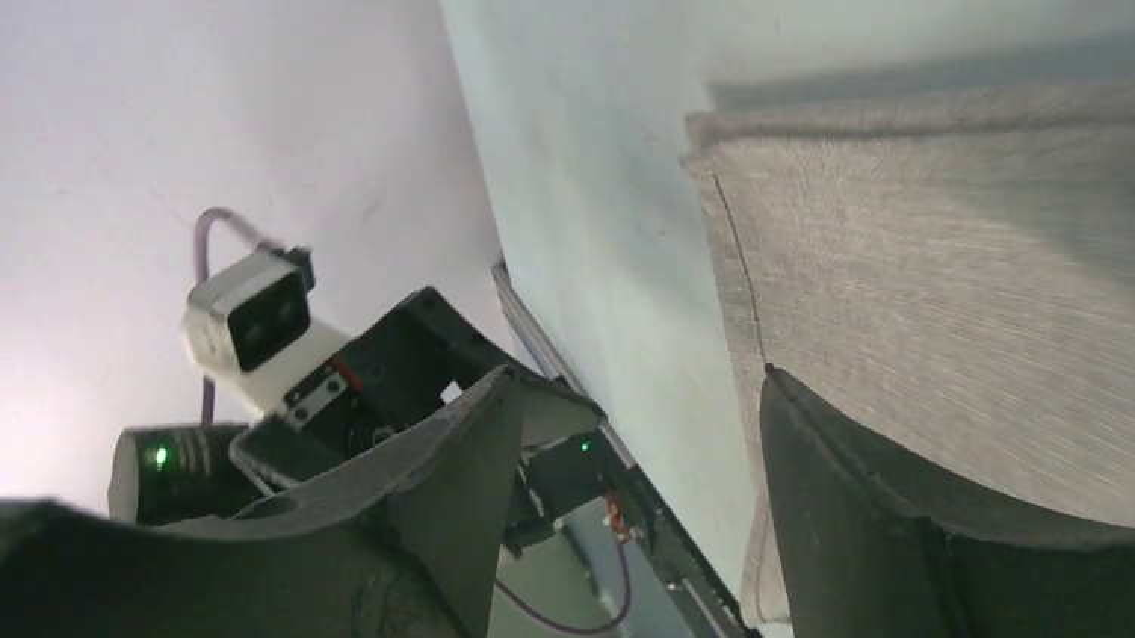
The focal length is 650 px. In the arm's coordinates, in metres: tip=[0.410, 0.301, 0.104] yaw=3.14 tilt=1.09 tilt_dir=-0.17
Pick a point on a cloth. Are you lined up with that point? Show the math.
Cloth: at (999, 248)
Where the gripper would land if it went straight down: (916, 264)
Error right in the image ~ 0.019 m
Error up in the image ~ 0.018 m
Image right, in the arm's axes = (cos(yaw), sin(yaw)) = (cos(3.14), sin(3.14)) = (-1.000, 0.002)
Image up, in the arm's axes = (-sin(yaw), cos(yaw)) = (-0.002, -1.000)
Move = error right * image right + error up * image up = 0.019 * (-1.000, 0.002) + 0.018 * (-0.002, -1.000) = (-0.019, -0.018) m
Target = tip + move = (0.410, 0.301) + (-0.019, -0.018) = (0.391, 0.283) m
Distance to move = sqrt((-0.019)**2 + (-0.018)**2) = 0.026 m
Lined up (within 0.02 m)? 0.026 >= 0.02, so no
